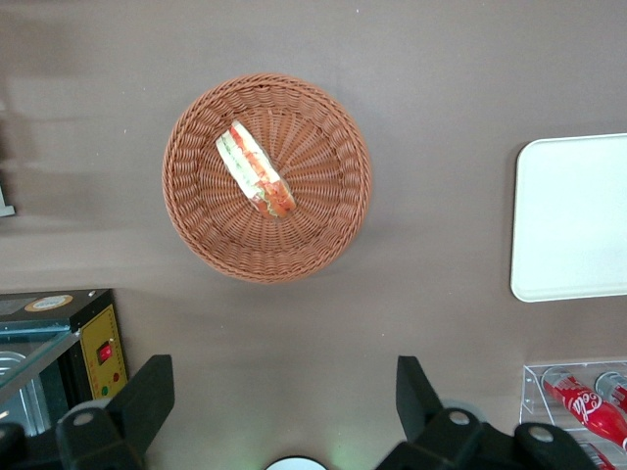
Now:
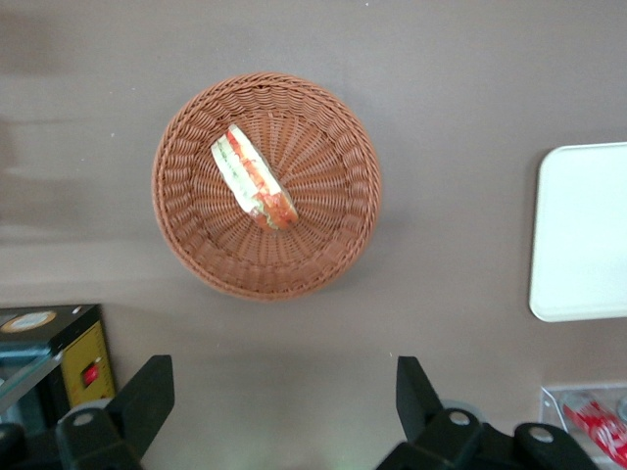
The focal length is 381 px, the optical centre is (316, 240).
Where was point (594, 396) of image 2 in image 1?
[571, 371]
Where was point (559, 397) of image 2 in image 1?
[540, 373]
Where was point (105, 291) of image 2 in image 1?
[117, 276]
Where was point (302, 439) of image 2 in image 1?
[301, 416]
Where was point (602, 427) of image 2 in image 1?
[578, 398]
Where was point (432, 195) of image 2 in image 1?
[419, 185]
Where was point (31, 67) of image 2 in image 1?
[52, 69]
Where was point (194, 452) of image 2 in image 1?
[200, 429]
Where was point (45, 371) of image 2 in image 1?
[65, 346]
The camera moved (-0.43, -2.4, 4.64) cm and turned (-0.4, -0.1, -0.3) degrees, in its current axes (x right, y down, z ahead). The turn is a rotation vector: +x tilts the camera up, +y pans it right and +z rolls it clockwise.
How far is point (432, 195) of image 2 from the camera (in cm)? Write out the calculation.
Same point in image 1: (419, 185)
Lens distortion: small
Corrected for the turn = (419, 185) rotated by (0.4, 0.1, 0.3) degrees = (420, 183)
Disparity in x = 420 - 432 = -12 px
Pixels from centre = 420 - 316 = 104 px
Depth = (focal length × move right - pixels from centre × move ahead) / disparity = (381 × (-0.43) - 104 × 4.64) / (-12) = (-163.83 - 482.56) / (-12) = -646.39 / (-12) = 53.9 cm
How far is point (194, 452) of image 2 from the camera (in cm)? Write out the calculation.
Same point in image 1: (200, 429)
Lens distortion: small
Corrected for the turn = (200, 429) rotated by (0.4, 0.1, 0.3) degrees = (200, 425)
Disparity in y = 425 - 452 = -27 px
Pixels from centre = 425 - 240 = 185 px
Depth = (focal length × move down - pixels from centre × move ahead) / disparity = (381 × (-2.4) - 185 × 4.64) / (-27) = (-914.4 - 858.4) / (-27) = -1772.8 / (-27) = 65.7 cm
